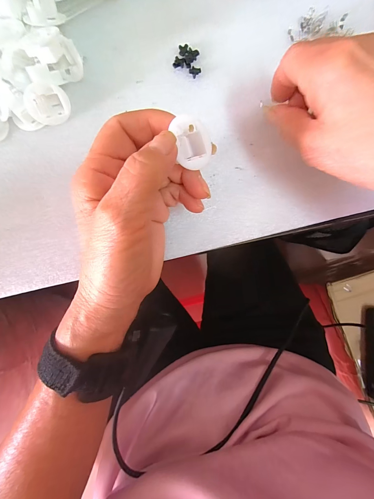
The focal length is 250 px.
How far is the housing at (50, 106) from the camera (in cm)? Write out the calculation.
Endpoints: (23, 103), (70, 103)
True size ~ 3.9 cm
Size in pixels = 70 - 23 = 47 px
Depth = focal length * true size / size in pixels = 250 * 3.9 / 47 = 20.7 cm
